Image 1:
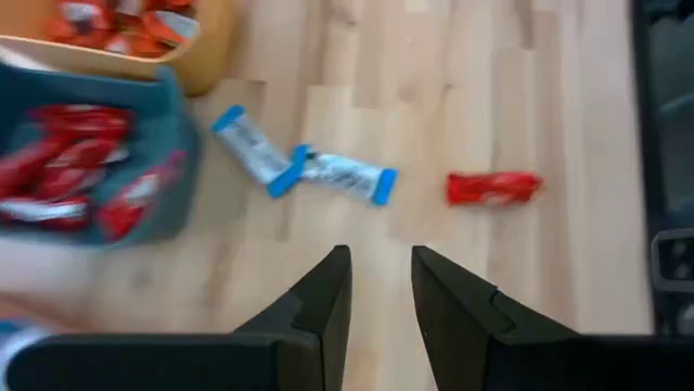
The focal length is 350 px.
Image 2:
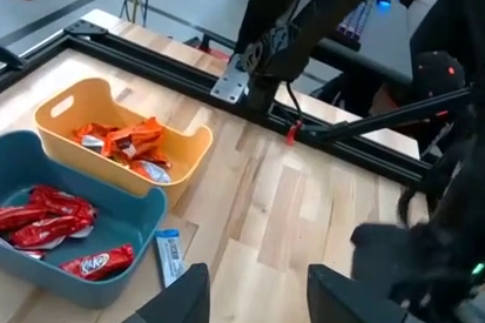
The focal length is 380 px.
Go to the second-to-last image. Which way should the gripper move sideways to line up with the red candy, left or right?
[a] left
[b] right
b
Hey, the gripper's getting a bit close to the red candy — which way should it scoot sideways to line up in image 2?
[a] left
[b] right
a
